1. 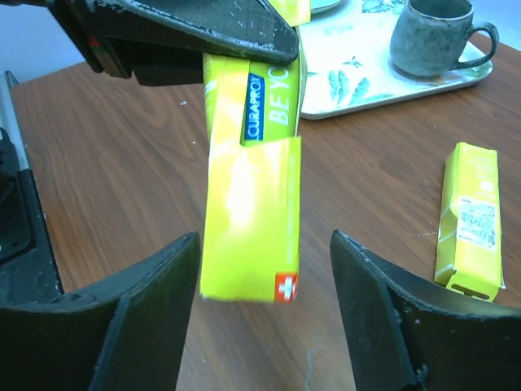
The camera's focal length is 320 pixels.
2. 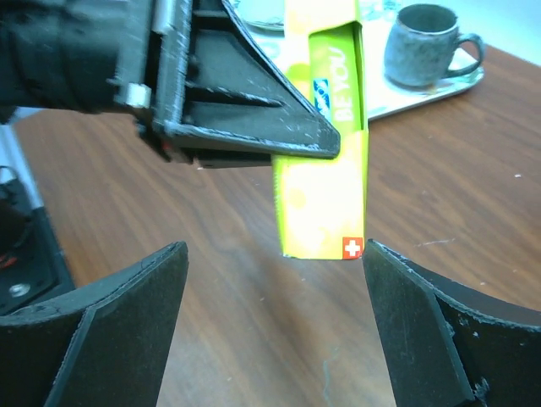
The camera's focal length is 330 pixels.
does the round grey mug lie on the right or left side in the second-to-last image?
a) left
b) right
b
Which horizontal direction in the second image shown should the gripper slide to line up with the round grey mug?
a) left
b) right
b
